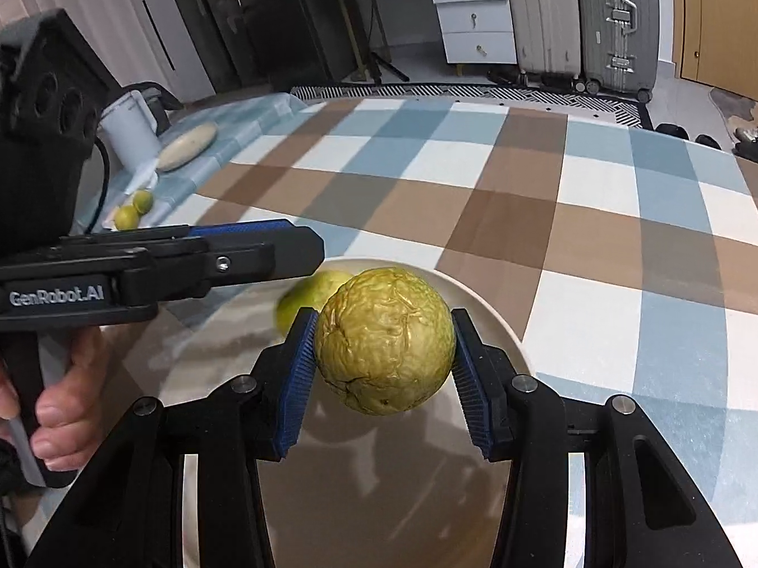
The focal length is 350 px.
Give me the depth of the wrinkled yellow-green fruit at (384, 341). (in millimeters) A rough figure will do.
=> 89mm
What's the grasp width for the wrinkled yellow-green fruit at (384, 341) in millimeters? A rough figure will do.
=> 41mm
